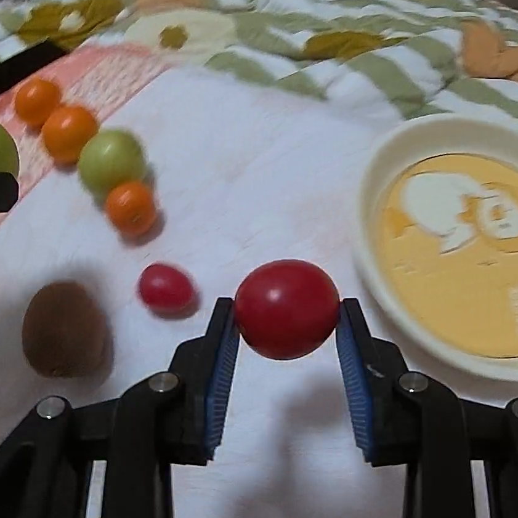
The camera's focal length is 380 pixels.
Q1. nearer the camera? the kiwi or the red tomato at (284, 300)
(A) the kiwi
(B) the red tomato
A1. B

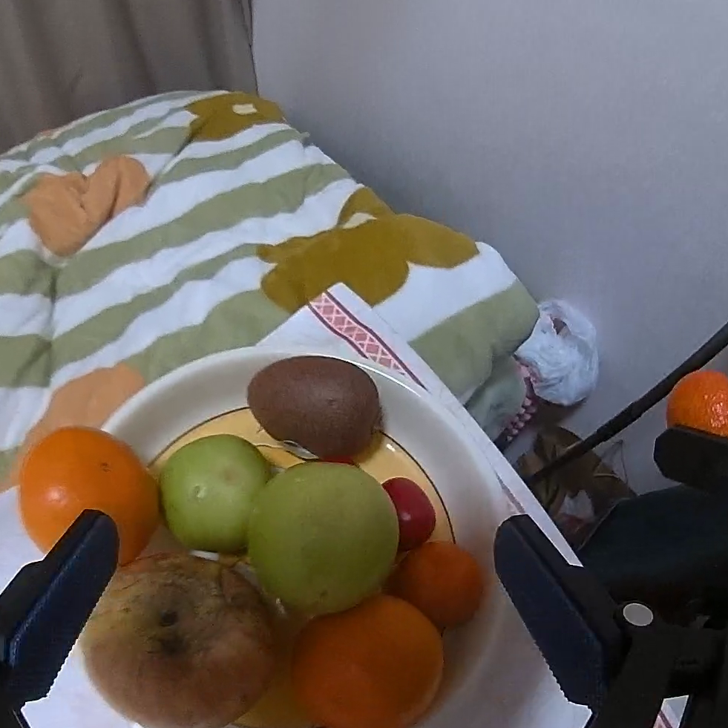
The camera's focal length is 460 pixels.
Q2. nearer the camera? the green apple at (321, 523) or the bowl
(A) the bowl
(B) the green apple
A2. B

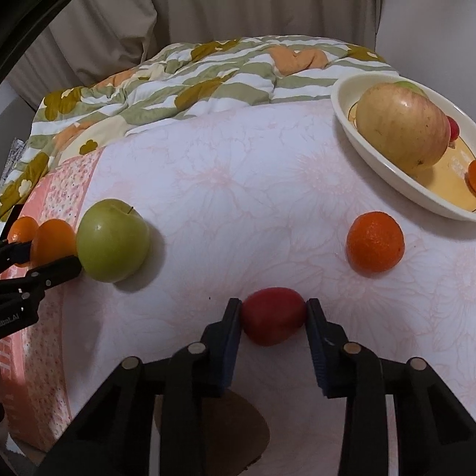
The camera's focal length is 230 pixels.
Q3. nearer the camera? the green apple at (113, 233) or the cloth at (186, 80)
(A) the cloth
(B) the green apple
A3. B

